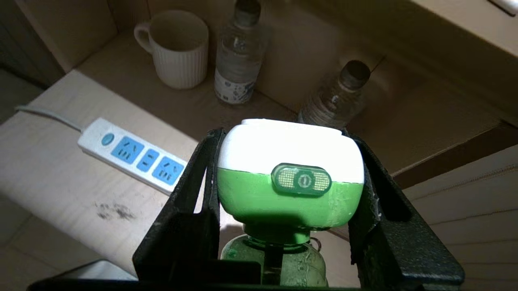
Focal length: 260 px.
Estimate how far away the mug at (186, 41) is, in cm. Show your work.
True size ~ 10.3 cm
Endpoints: (153, 62), (208, 29)
Size in pixels = sqrt((208 - 153)**2 + (62 - 29)**2) = 64 px
Depth = focal length * true size / size in pixels = 260 * 10.3 / 64 = 41.8 cm
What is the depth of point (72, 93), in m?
0.425
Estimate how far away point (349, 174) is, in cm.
7.9
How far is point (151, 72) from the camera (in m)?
0.472
